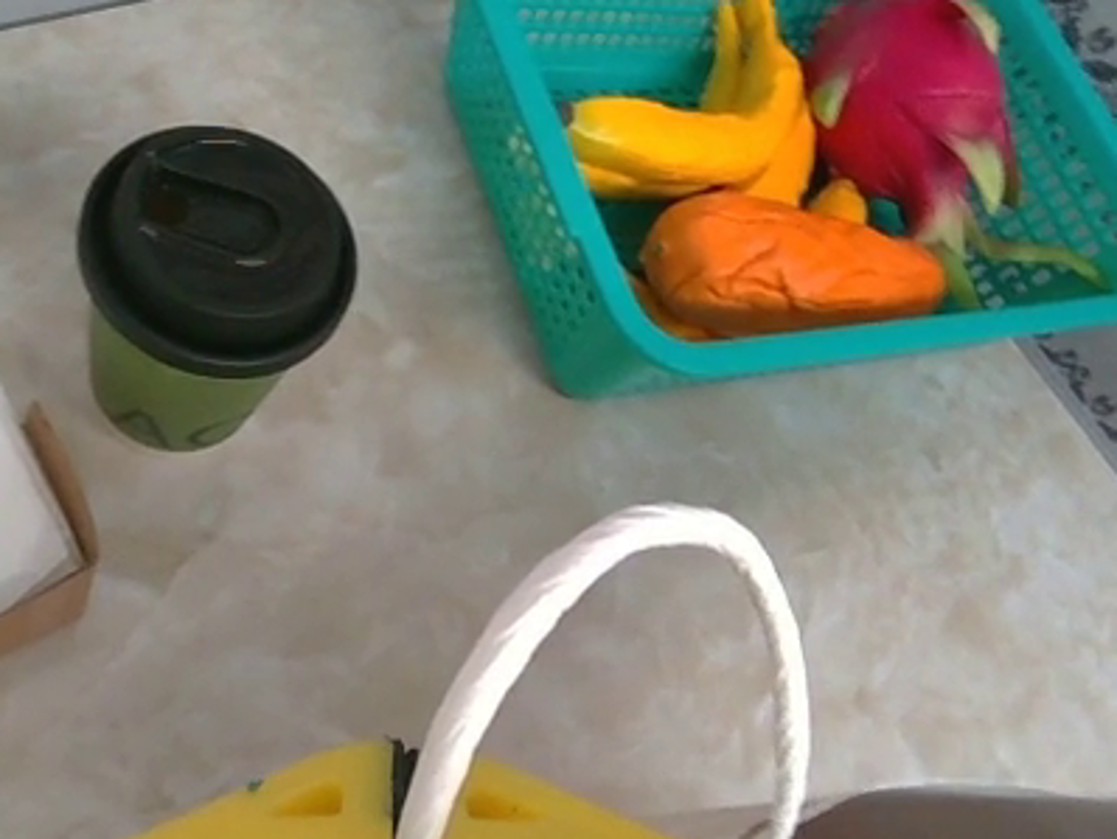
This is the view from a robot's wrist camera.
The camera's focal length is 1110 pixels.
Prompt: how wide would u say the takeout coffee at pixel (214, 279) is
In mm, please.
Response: 84 mm

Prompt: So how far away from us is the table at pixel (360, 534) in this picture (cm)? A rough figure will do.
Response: 44 cm

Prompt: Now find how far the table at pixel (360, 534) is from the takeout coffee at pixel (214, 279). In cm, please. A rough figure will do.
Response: 15 cm

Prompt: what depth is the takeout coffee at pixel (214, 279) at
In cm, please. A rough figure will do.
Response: 33 cm

